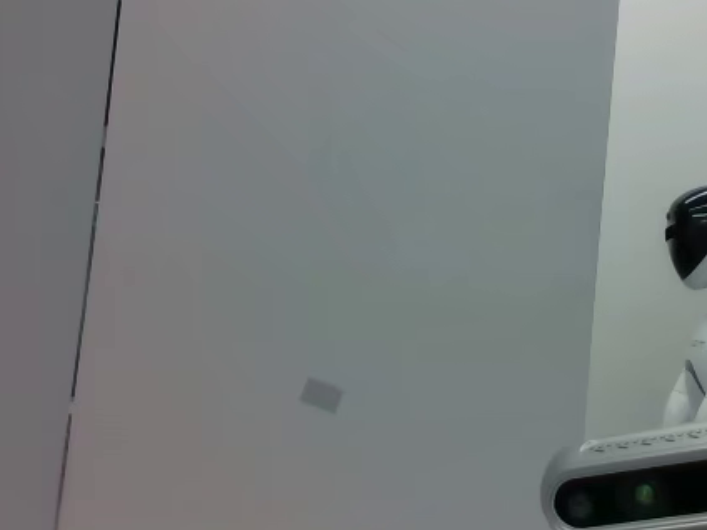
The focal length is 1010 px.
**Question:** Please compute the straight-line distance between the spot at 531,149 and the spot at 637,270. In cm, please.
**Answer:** About 182.2 cm.

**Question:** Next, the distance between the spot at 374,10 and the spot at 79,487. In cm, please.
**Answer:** About 44.1 cm.

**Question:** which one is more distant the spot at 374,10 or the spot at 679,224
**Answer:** The spot at 679,224.

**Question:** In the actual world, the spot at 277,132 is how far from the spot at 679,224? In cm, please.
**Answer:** About 146.3 cm.

